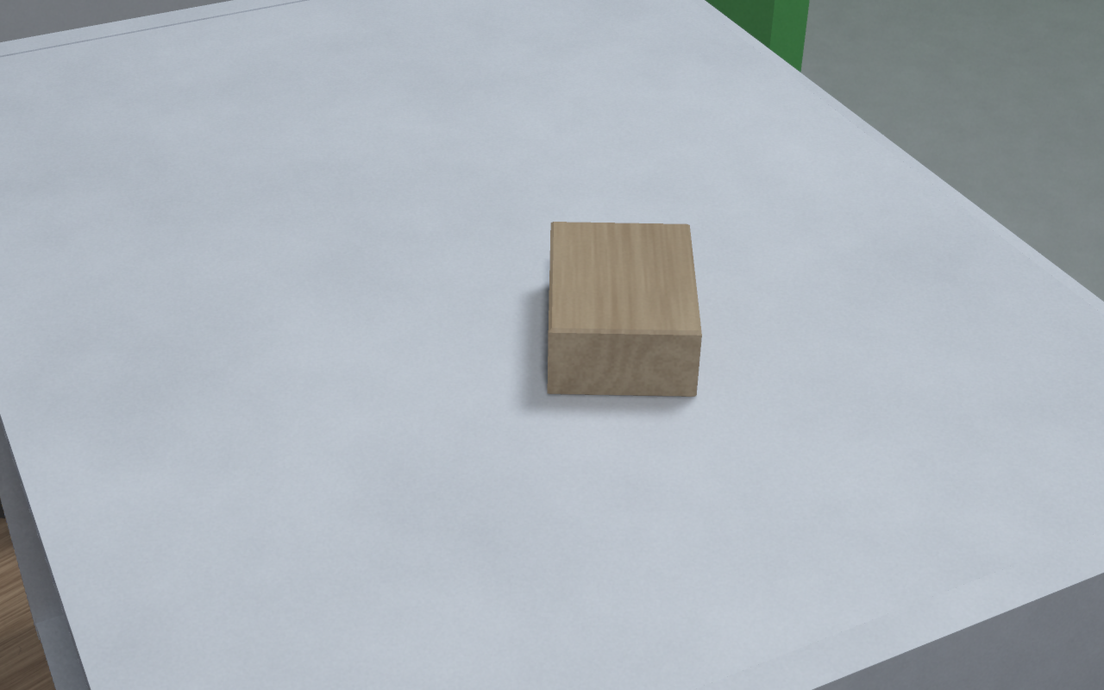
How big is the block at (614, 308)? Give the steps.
True span ≈ 3.3 cm
Edge pixels: (548, 307), (698, 310)
Span in pixels = √((698 − 548)² + (310 − 307)²) = 150 px
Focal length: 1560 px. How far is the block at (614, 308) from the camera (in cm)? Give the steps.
Distance = focal length × true span ÷ span in pixels = 1560 × 3.3 ÷ 150 = 34.3 cm
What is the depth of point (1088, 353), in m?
0.368
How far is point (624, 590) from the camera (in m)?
0.304
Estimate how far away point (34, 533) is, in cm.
58.9
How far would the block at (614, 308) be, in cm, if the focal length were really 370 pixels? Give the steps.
Distance = focal length × true span ÷ span in pixels = 370 × 3.3 ÷ 150 = 8.1 cm
